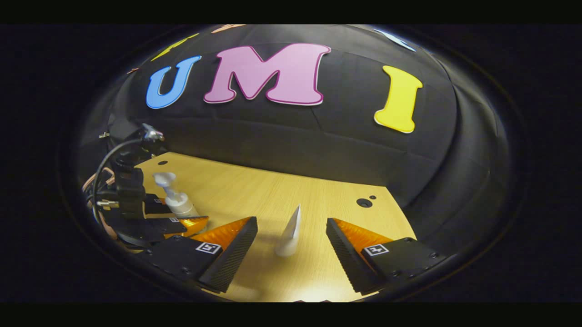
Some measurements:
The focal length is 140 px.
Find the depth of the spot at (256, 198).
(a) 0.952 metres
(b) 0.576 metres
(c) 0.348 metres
(c) 0.348 metres
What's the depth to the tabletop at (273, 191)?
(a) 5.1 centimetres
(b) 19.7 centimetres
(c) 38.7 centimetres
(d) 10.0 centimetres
(c) 38.7 centimetres
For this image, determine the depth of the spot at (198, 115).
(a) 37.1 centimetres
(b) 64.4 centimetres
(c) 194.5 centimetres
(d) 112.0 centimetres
(a) 37.1 centimetres
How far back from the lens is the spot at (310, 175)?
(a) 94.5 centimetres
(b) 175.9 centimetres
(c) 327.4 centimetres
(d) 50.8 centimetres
(d) 50.8 centimetres
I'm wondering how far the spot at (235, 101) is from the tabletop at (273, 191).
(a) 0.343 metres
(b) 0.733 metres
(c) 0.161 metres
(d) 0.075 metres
(a) 0.343 metres
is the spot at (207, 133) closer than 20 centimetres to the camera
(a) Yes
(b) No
(b) No
